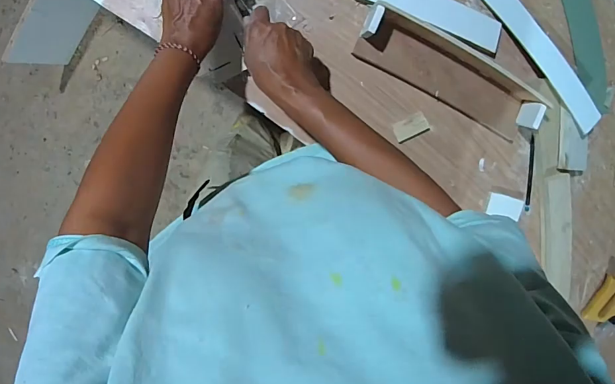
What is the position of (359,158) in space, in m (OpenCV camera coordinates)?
(0.048, -0.030, 0.372)

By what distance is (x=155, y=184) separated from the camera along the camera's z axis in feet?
1.02

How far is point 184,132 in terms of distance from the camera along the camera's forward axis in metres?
1.28

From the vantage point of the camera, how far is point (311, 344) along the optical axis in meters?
0.21

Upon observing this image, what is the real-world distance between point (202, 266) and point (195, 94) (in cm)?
109.3

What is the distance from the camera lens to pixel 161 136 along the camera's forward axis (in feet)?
1.07

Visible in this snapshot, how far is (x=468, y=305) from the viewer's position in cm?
21.8

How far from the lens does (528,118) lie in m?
0.47

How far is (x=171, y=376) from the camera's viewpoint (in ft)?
0.63

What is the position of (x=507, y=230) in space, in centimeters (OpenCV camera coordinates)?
(17.8, 3.3, 32.9)

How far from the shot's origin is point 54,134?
123.3cm

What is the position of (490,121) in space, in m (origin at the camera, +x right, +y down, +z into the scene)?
(0.257, -0.095, 0.520)

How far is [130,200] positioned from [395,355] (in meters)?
0.21

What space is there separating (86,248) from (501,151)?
531 mm

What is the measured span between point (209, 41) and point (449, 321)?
0.34 metres

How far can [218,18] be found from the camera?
1.309 ft

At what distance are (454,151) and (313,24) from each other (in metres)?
0.25

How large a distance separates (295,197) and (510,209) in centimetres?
38.1
